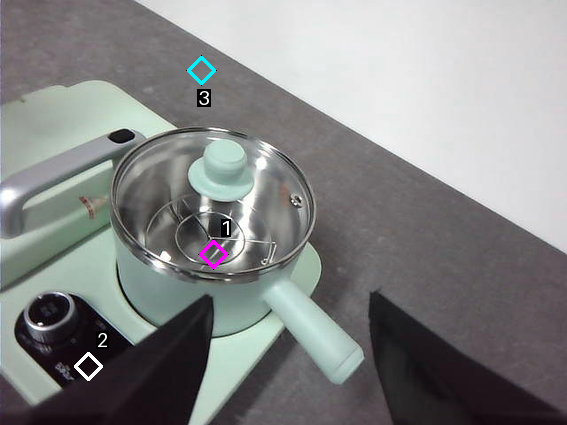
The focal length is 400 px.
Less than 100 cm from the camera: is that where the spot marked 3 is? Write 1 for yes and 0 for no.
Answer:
1
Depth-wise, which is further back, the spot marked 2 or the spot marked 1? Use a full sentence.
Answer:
Between the spot marked 2 and the spot marked 1, the one lying at greater depth is the spot marked 1.
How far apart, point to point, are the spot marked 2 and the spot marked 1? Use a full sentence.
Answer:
The segment joining the spot marked 2 and the spot marked 1 has a length of 12.6 cm.
